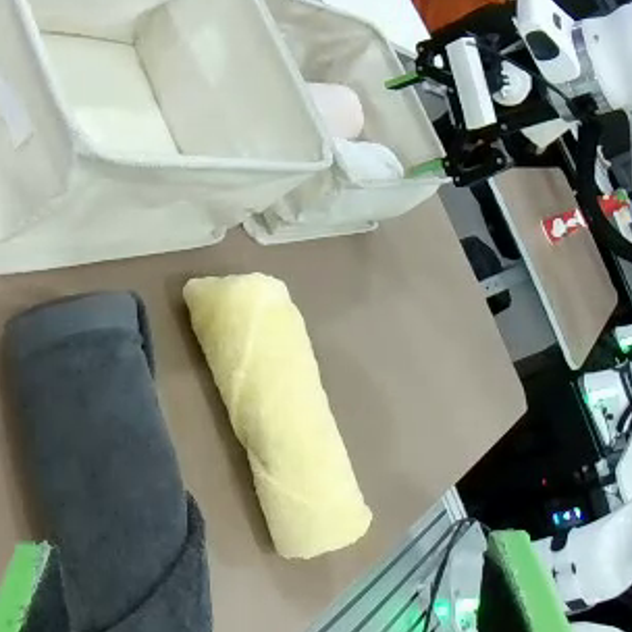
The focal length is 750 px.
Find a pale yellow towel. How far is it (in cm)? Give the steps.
Position in the image: (275, 410)
Edge pixels: (229, 276), (332, 550)
Apparent size = sqrt((332 - 229)**2 + (550 - 276)**2) = 293 px
Physical size ~ 21.4 cm
Depth = focal length * physical size / apparent size = 750 * 21.4 / 293 = 54.8 cm
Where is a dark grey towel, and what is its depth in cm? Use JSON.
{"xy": [109, 472], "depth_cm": 38.9}
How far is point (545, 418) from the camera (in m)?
2.09
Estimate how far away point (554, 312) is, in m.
1.94
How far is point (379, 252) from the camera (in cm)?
90.1
